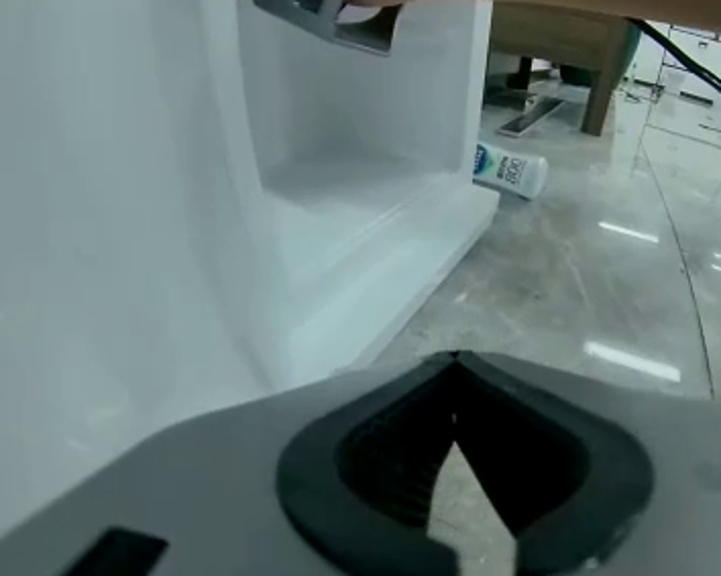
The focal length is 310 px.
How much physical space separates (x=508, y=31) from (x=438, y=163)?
75.1cm

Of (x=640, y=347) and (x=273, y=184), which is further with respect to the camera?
(x=273, y=184)

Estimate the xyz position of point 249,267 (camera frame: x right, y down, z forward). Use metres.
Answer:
(-0.053, -0.008, 0.151)

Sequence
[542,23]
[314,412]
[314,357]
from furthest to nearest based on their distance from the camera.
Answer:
[542,23]
[314,357]
[314,412]

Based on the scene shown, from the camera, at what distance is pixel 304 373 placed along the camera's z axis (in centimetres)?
18.7

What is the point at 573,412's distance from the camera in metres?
0.06

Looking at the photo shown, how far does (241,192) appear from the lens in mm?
135

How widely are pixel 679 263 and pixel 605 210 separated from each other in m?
0.14

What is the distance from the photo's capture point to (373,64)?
0.28 metres

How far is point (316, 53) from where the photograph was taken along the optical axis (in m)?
0.27

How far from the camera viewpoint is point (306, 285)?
21.7 centimetres

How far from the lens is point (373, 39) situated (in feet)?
0.43

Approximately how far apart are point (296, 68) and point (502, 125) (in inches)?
26.50

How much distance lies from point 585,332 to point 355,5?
0.30 metres

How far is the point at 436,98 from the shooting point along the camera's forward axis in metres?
0.27

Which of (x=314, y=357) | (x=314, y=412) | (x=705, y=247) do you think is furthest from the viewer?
(x=705, y=247)

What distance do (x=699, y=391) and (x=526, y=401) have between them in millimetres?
254

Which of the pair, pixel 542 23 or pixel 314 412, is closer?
pixel 314 412

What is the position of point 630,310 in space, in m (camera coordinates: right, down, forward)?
(0.260, 0.039, 0.237)

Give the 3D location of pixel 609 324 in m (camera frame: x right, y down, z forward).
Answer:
(0.226, 0.048, 0.233)

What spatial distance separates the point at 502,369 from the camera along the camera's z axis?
0.303ft

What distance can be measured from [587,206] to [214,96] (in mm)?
489
